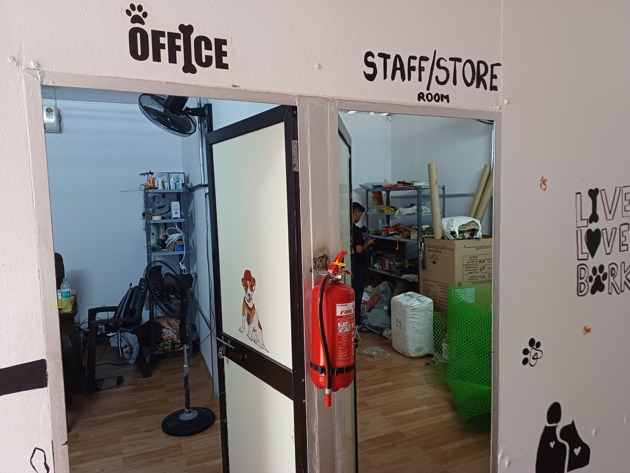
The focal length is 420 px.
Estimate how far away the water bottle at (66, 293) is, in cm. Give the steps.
Opposite edges: (65, 278), (67, 312)
Actual span ≈ 28.0 cm
Apparent span = √((67 − 65)² + (312 − 278)²) = 34 px
Depth = focal length × actual span / apparent span = 420 × 28.0 / 34 = 345.9 cm
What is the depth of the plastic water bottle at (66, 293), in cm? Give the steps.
Opposite edges: (65, 278), (67, 312)
Actual span ≈ 27.9 cm
Apparent span = √((67 − 65)² + (312 − 278)²) = 34 px
Depth = focal length × actual span / apparent span = 420 × 27.9 / 34 = 344.6 cm
